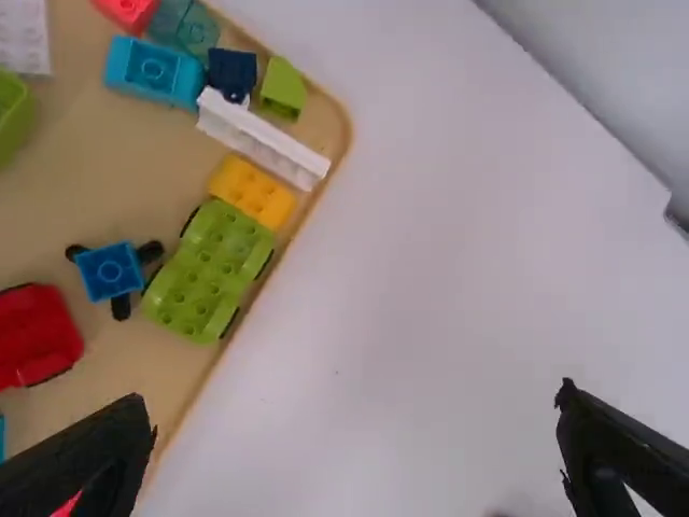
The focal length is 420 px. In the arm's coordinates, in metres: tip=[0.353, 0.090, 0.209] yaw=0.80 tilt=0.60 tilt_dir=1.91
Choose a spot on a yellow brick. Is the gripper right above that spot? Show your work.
Yellow brick: pixel (251, 191)
Where the gripper would land: (264, 328)
Offset right in the image: about -0.013 m
Offset up in the image: about 0.101 m
Image right, in the arm's axes = (cos(yaw), sin(yaw)) = (cos(0.80), sin(0.80)) = (0.697, 0.717)
Image up, in the arm's axes = (-sin(yaw), cos(yaw)) = (-0.717, 0.697)
Move = offset right * image right + offset up * image up = -0.013 * (0.697, 0.717) + 0.101 * (-0.717, 0.697) = (-0.081, 0.061) m
Goal = tip + move = (0.353, 0.090) + (-0.081, 0.061) = (0.272, 0.151) m
Length of the move = sqrt((-0.081)^2 + 0.061^2) = 0.101 m
Lined up (within 0.02 m)? 0.101 >= 0.02, so no
